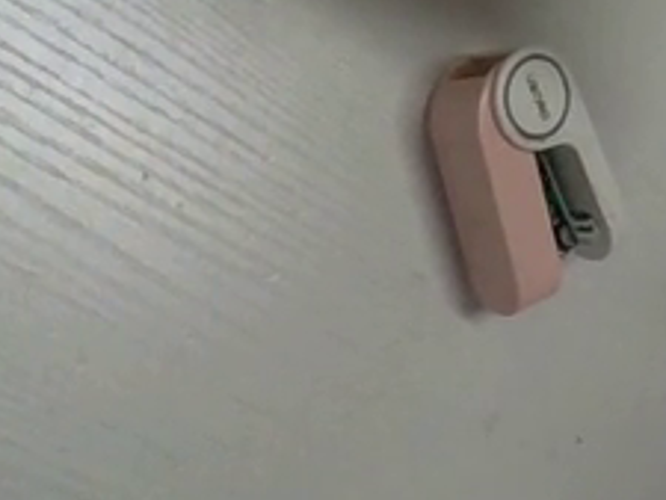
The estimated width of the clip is 42 millimeters.
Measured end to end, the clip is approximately 62 millimeters.
